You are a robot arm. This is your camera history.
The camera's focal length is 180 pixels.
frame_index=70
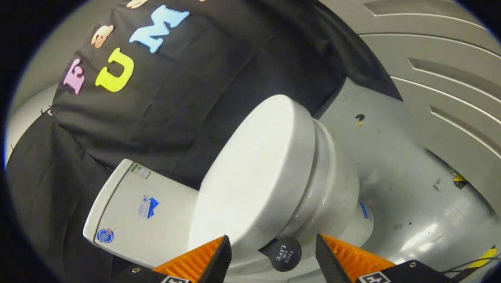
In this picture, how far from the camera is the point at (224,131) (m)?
approximately 1.074 metres
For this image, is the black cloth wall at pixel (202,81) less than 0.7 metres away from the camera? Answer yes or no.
no
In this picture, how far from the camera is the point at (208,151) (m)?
approximately 1.105 metres
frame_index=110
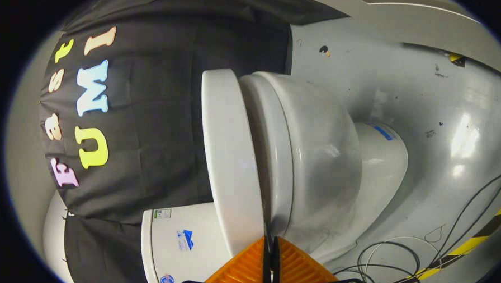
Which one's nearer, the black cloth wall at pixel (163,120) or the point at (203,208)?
the point at (203,208)
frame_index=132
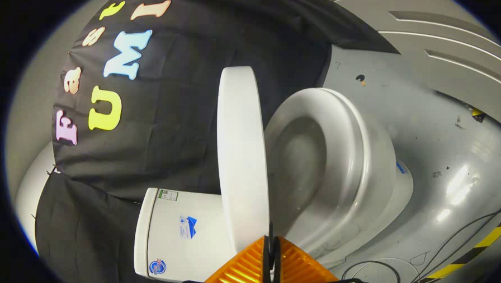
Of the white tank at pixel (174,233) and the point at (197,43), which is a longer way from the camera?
the point at (197,43)
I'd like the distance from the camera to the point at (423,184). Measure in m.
approximately 0.320 metres
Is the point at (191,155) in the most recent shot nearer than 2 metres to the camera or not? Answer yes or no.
yes
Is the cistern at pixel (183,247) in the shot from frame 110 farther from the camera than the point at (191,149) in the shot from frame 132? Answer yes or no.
no
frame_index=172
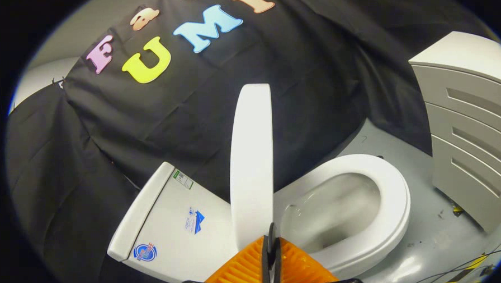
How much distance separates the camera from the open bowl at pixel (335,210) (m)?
approximately 0.424 metres
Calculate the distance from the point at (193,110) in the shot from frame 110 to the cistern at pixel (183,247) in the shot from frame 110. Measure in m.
approximately 0.783 metres
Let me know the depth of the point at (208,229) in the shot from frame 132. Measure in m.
approximately 0.452 metres
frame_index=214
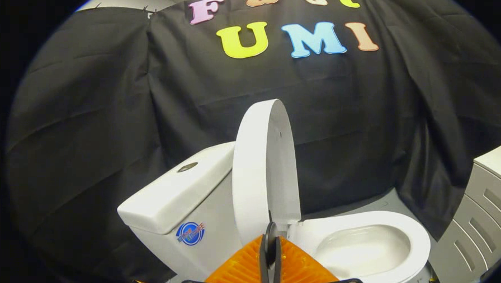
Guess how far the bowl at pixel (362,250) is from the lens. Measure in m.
approximately 0.366 metres
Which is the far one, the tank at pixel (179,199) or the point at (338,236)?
the point at (338,236)
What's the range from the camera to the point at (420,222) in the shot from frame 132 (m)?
approximately 0.283 metres
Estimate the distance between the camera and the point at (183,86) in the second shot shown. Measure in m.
approximately 0.920 metres
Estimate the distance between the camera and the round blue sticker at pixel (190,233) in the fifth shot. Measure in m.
approximately 0.234 metres
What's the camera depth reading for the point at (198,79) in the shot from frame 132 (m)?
approximately 0.946 metres
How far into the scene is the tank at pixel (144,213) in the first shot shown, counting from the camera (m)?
approximately 0.414 metres
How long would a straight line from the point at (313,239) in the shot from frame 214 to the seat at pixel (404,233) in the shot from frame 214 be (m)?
approximately 0.266 metres
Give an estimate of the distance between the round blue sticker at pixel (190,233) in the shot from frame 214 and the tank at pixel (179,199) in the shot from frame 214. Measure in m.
approximately 0.061 metres
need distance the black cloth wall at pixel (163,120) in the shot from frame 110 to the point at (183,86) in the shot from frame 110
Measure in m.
approximately 0.250 metres
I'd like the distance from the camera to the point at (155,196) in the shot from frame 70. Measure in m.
approximately 0.482 metres
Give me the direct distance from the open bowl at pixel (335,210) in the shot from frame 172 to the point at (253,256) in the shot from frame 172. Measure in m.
approximately 0.415 metres
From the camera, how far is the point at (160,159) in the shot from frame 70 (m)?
approximately 1.087 metres
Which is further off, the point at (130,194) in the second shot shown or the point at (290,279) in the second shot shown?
the point at (130,194) in the second shot shown
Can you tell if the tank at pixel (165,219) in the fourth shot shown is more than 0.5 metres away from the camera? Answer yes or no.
no
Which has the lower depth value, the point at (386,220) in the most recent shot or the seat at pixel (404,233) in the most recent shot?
the seat at pixel (404,233) in the most recent shot
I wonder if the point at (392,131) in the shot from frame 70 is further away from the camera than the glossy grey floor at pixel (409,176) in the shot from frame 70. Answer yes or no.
yes
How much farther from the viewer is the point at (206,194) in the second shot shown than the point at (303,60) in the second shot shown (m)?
approximately 0.409 metres
